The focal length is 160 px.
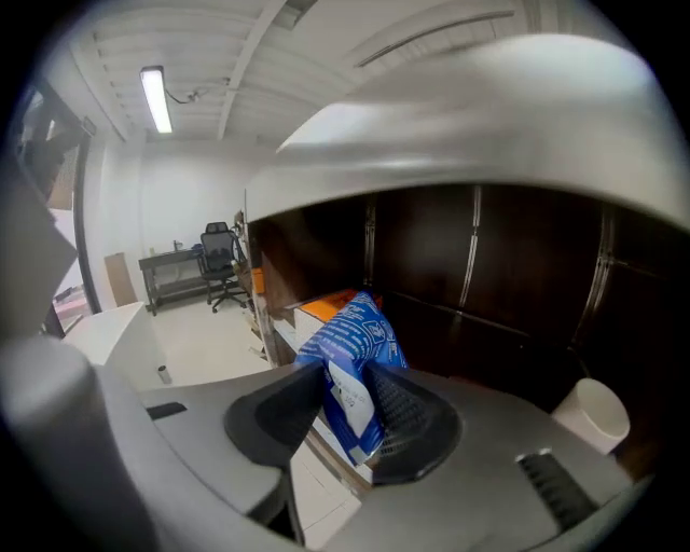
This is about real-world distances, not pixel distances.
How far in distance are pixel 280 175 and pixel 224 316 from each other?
2.326m

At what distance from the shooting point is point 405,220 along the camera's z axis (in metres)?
0.502

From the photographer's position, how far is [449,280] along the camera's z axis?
0.436 m

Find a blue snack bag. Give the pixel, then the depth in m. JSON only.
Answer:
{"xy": [355, 346], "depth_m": 0.099}

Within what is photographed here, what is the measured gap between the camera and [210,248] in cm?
193.7

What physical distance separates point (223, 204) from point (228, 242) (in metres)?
0.874

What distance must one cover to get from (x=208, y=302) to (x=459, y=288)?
292.7 centimetres

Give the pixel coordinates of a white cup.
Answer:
(588, 415)

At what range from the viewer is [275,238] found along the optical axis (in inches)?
14.73

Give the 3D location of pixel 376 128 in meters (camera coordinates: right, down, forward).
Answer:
(0.015, -0.075, 0.064)

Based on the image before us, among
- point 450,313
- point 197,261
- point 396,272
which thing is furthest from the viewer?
point 197,261

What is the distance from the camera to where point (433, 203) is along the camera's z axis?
425 mm

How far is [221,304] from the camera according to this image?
2.048m

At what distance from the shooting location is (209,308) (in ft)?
6.340

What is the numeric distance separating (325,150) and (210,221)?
3299 millimetres

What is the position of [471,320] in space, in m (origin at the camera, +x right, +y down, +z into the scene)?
(0.351, 0.122, 0.385)

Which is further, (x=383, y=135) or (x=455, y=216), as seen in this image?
(x=455, y=216)

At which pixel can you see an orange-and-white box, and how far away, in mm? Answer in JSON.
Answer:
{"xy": [330, 304], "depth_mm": 283}

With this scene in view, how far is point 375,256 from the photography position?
0.619 meters

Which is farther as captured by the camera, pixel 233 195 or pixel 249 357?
pixel 233 195
